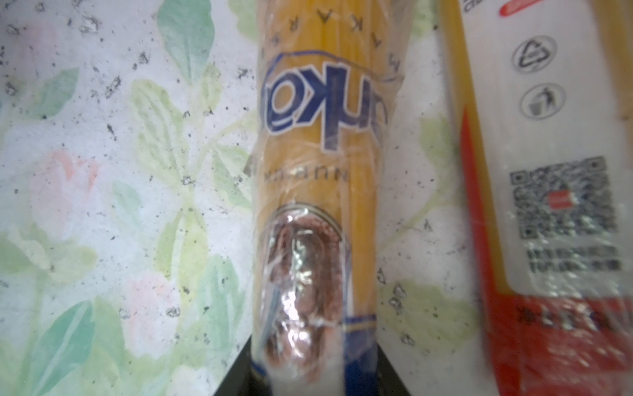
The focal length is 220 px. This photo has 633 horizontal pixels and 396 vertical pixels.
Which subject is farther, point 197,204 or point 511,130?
point 197,204

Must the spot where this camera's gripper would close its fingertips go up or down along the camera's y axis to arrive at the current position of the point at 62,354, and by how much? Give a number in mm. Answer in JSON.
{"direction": "down", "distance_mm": 19}

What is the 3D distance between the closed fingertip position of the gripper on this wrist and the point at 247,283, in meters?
0.04

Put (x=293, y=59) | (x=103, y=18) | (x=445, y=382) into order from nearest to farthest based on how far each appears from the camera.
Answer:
(x=293, y=59), (x=445, y=382), (x=103, y=18)

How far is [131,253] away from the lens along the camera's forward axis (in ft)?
0.37

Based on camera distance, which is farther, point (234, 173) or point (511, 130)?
point (234, 173)

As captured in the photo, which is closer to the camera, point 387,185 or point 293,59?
point 293,59

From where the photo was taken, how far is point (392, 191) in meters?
0.10

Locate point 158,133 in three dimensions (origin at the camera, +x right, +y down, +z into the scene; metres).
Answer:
(-0.079, -0.037, 0.115)

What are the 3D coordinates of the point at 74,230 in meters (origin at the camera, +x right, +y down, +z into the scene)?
(-0.124, 0.010, 0.116)

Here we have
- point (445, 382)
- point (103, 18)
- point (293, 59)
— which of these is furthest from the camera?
point (103, 18)

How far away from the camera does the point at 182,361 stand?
109 millimetres

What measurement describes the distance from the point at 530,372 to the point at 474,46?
0.367 ft

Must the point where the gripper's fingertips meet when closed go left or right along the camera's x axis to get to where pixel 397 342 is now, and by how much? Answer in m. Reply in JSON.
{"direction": "right", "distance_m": 0.041}

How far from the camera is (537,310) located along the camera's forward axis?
7.6cm

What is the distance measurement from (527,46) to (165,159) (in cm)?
15.6

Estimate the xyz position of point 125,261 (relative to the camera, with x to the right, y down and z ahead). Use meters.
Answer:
(-0.095, 0.025, 0.113)

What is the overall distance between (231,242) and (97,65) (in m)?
0.12

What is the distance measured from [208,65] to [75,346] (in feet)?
0.50

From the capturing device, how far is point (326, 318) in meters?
0.06

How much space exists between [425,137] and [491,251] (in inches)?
2.07

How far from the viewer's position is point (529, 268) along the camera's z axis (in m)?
0.08

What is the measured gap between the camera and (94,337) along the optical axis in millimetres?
113

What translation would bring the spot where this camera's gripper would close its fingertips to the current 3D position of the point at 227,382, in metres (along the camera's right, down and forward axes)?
(-0.021, -0.008, -0.036)

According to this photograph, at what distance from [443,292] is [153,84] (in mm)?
173

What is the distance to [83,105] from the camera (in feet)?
0.39

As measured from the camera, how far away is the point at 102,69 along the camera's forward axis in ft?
0.39
